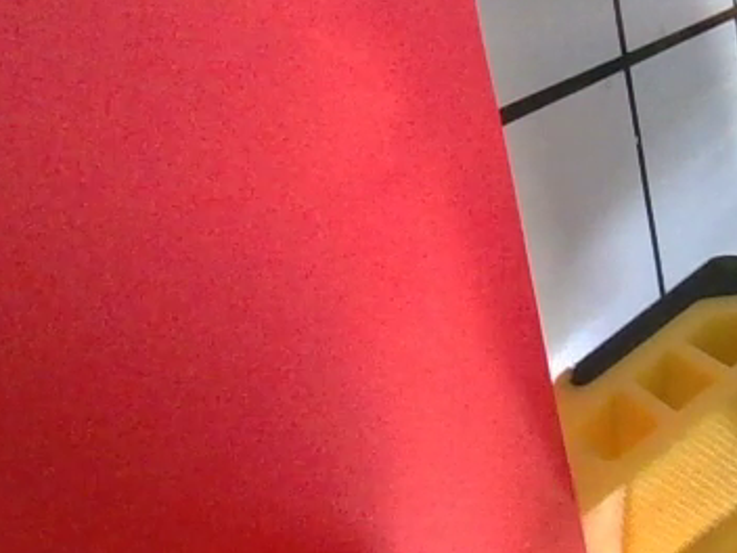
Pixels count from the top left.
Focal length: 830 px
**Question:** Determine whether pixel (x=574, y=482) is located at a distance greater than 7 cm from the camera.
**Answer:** Yes.

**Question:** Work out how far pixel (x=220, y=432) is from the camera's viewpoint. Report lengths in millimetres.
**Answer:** ~106 mm.

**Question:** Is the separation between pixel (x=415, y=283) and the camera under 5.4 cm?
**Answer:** No.

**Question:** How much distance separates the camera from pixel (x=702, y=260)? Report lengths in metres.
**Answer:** ~0.276 m.

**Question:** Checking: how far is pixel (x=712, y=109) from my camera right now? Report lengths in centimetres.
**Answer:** ~28.4 cm.

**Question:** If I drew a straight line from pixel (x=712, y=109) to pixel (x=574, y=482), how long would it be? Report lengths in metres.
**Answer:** ~0.207 m.

